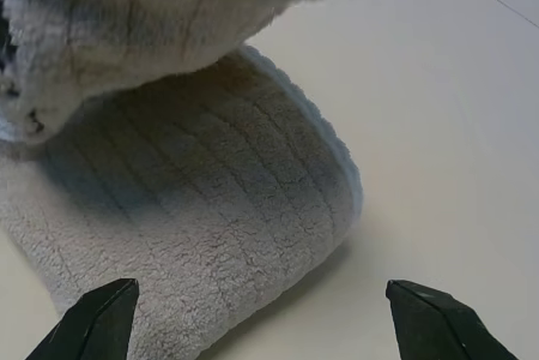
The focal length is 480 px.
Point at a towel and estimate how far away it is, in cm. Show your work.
Position in the image: (206, 185)
Endpoints: (34, 267), (296, 88)
Size in pixels = √((296 − 34)² + (267 − 88)²) = 317 px
Actual size ≈ 12.4 cm
Depth = focal length × actual size / size in pixels = 480 × 12.4 / 317 = 18.8 cm
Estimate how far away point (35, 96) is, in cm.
13.0
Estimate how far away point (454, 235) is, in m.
0.228
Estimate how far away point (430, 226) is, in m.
0.229
